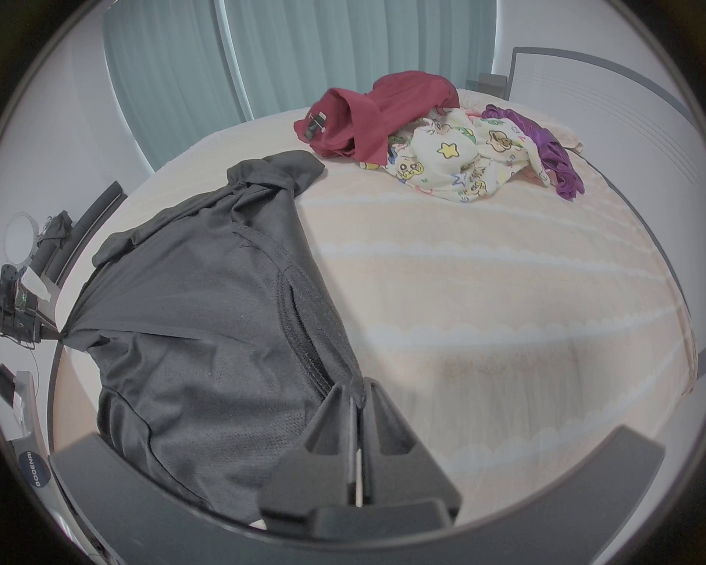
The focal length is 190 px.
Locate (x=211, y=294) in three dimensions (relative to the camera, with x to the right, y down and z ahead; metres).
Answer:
(-0.117, 0.011, 0.136)

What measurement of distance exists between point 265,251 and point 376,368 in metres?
0.122

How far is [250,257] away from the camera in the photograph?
15.0cm

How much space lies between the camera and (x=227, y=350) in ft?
0.367

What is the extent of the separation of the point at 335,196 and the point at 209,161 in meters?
0.548

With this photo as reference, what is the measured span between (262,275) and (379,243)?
3.95 inches

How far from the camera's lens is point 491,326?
11.1cm

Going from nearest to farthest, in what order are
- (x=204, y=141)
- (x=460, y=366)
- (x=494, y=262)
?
1. (x=460, y=366)
2. (x=494, y=262)
3. (x=204, y=141)

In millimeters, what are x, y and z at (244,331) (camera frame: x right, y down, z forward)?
(-74, 34, 119)

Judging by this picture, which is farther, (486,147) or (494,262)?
(486,147)

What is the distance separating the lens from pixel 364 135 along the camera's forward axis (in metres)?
0.202

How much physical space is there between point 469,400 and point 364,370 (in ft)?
0.212

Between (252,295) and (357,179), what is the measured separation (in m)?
0.190

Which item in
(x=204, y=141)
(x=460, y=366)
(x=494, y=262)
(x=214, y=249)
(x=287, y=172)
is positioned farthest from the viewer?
(x=204, y=141)

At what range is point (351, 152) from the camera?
9.40 inches

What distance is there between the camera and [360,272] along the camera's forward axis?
0.147 meters

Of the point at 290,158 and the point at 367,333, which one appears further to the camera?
the point at 290,158

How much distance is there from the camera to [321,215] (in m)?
0.192

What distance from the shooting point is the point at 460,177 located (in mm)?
176

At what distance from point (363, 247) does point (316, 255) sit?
42 millimetres

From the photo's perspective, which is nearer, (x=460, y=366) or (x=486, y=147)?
(x=460, y=366)

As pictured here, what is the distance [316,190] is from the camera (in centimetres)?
22.1

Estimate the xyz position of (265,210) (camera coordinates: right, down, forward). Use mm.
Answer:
(-91, -75, 183)
